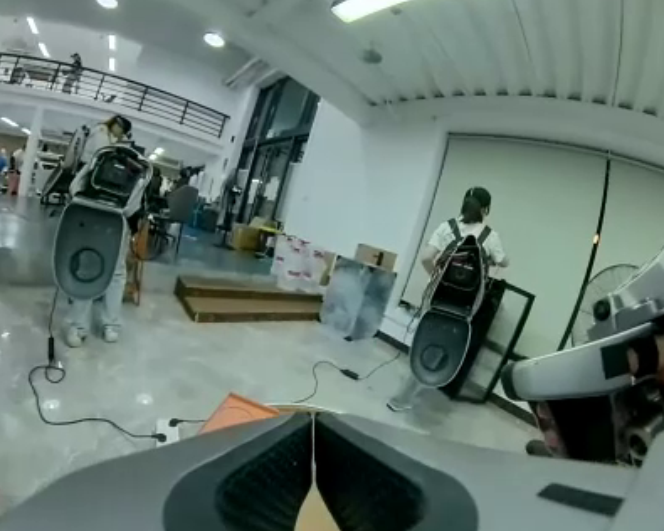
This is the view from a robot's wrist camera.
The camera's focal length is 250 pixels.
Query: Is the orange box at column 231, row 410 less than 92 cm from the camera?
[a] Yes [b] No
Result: a
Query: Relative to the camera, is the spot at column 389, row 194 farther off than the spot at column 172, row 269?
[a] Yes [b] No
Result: a
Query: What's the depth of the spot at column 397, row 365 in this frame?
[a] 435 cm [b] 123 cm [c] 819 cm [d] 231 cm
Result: d
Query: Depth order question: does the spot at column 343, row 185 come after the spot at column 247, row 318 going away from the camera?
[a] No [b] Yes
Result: b
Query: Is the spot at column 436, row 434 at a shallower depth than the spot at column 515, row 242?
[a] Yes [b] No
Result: a
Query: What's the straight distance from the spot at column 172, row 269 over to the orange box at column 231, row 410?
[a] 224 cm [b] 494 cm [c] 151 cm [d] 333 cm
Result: a
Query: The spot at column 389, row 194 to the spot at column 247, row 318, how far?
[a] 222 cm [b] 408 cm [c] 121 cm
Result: a
